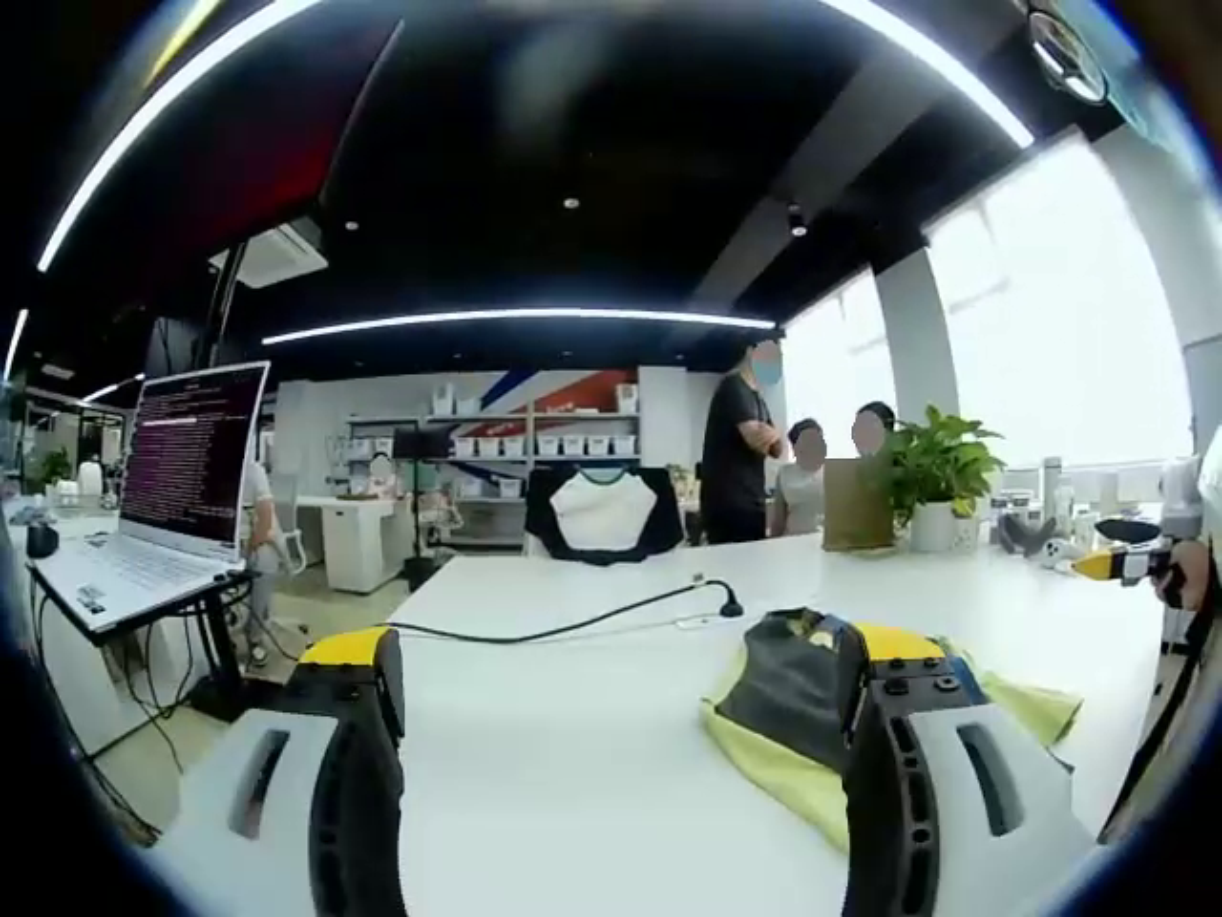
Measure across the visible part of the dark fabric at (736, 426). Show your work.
Physical size ~ 59.9 cm
Opposite edges: (731, 509), (740, 377)
Size in pixels = sqrt((740 - 731)**2 + (509 - 377)**2) = 132 px
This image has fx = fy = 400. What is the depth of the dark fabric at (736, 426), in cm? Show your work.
Depth = focal length * physical size / size in pixels = 400 * 59.9 / 132 = 181.5 cm
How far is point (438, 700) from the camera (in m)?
0.30
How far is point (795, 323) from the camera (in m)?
4.05
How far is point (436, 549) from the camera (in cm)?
373.4
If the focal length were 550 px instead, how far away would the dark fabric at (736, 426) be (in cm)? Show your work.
Depth = focal length * physical size / size in pixels = 550 * 59.9 / 132 = 249.6 cm
